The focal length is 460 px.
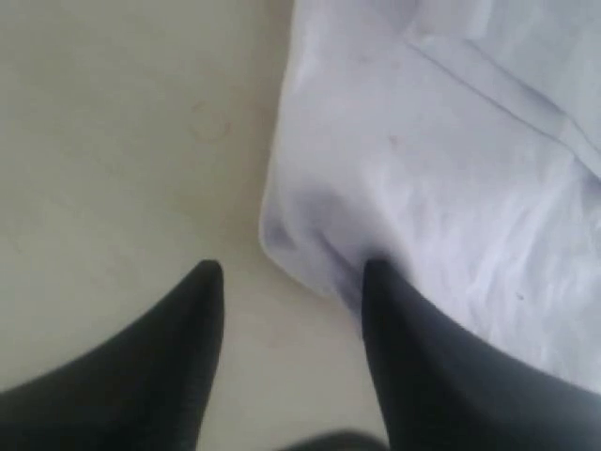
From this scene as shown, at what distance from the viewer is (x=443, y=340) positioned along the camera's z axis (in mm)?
84

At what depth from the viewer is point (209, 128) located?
0.137 m

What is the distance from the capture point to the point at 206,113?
13.6 centimetres

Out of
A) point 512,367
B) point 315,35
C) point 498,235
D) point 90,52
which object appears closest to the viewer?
point 512,367

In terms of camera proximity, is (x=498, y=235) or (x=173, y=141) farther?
(x=498, y=235)

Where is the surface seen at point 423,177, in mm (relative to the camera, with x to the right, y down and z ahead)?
(43, -10, 161)

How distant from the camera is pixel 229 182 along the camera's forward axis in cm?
14.3

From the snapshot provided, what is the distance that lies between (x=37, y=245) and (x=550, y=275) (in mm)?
191

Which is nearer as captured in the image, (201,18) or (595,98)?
(201,18)

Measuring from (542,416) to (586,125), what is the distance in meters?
0.169

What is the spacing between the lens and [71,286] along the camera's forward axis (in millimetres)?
129

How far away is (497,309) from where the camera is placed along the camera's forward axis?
7.37 inches

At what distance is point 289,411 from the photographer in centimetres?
16.7

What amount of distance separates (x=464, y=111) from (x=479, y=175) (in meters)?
0.024

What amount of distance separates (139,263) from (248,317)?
4.0 cm

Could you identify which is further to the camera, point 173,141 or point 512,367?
point 173,141

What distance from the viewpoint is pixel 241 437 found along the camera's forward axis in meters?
0.161

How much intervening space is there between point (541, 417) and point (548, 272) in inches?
6.04

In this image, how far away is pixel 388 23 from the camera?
0.153m

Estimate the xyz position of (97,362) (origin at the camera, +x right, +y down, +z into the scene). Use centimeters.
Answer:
(-3.3, 2.6, 7.6)

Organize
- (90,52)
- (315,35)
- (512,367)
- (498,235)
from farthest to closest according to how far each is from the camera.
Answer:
1. (498,235)
2. (315,35)
3. (90,52)
4. (512,367)

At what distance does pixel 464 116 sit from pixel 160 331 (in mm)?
129

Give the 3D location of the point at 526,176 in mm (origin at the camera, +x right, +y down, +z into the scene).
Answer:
(88, -11, 181)
